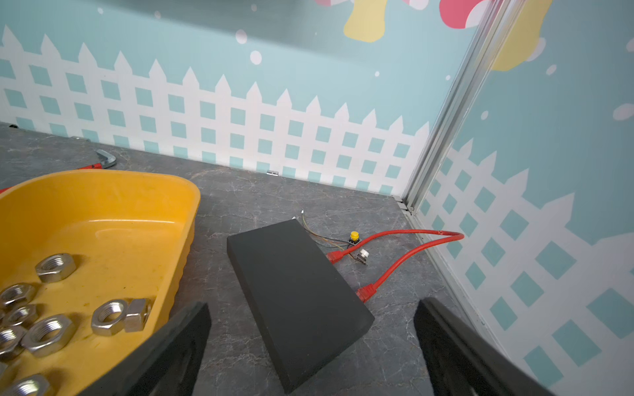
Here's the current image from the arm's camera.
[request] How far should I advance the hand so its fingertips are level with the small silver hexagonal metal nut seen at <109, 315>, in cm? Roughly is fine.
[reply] ~7 cm
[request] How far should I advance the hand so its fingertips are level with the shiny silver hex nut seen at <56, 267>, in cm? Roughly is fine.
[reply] ~10 cm
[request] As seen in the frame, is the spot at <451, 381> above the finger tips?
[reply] no
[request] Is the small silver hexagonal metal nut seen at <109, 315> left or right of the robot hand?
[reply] left
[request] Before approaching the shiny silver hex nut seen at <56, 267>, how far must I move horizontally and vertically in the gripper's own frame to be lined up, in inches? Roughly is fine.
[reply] left: 10 in, then down: 3 in
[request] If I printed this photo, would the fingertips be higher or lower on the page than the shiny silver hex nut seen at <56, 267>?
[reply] lower
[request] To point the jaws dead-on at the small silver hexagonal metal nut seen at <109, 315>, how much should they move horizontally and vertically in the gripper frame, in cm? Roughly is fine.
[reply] left: 18 cm, then down: 9 cm
